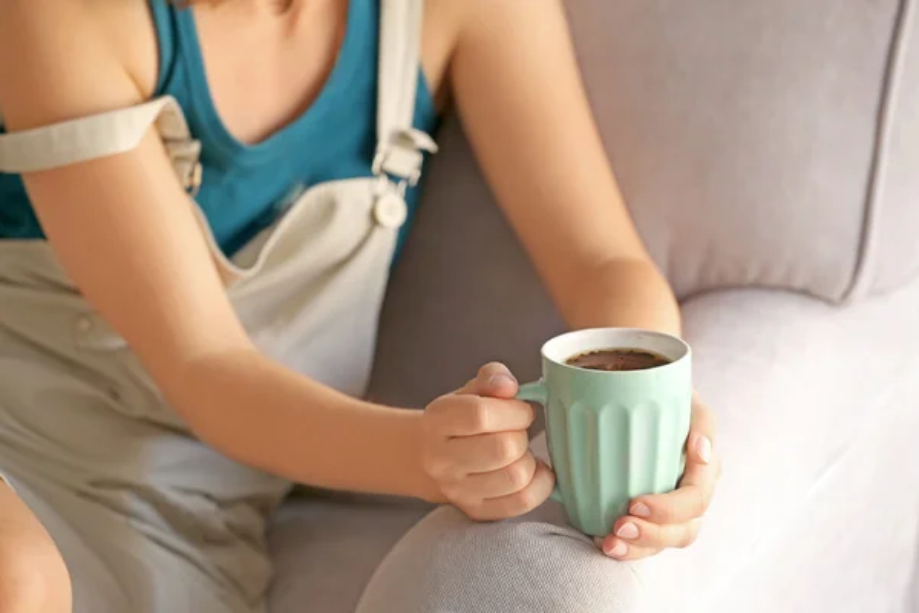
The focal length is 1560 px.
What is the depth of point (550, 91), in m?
1.167
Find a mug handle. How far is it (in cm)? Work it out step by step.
Location: (538, 399)
Edge pixels: (530, 383), (558, 501)
Size in the image = √((558 - 530)² + (501 - 383)²) = 121 px
Actual size ≈ 6.9 cm
Depth = focal length × actual size / size in the image = 1560 × 6.9 / 121 = 89.0 cm
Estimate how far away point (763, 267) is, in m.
1.168
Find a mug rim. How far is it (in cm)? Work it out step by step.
Location: (621, 331)
Edge pixels: (539, 351), (691, 350)
Size in the image = √((691 - 539)² + (351 - 350)²) = 152 px
Actual size ≈ 8.4 cm
Depth = focal length × actual size / size in the image = 1560 × 8.4 / 152 = 86.2 cm
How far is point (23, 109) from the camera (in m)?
1.041
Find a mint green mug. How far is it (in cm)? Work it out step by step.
Location: (613, 423)
Edge pixels: (598, 535), (625, 328)
Size in the image = √((625 - 598)² + (535 - 328)²) = 209 px
Actual size ≈ 11.6 cm
Depth = focal length × actual size / size in the image = 1560 × 11.6 / 209 = 86.6 cm
